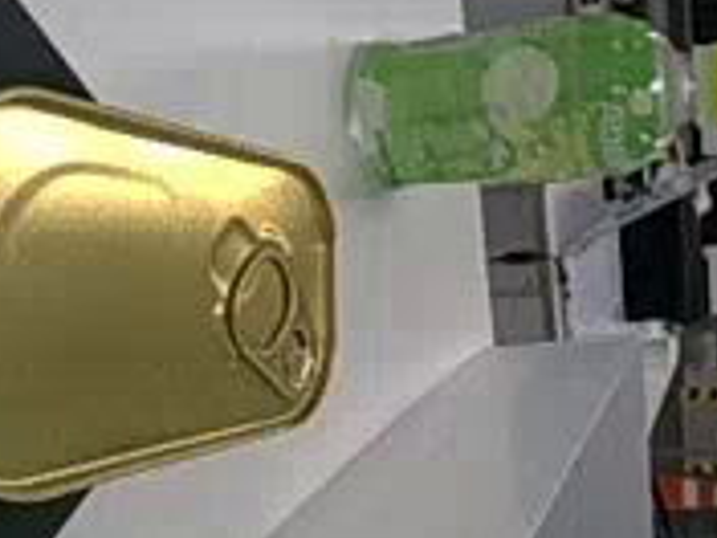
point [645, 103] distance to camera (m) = 0.32
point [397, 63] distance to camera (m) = 0.35
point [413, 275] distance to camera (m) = 0.42
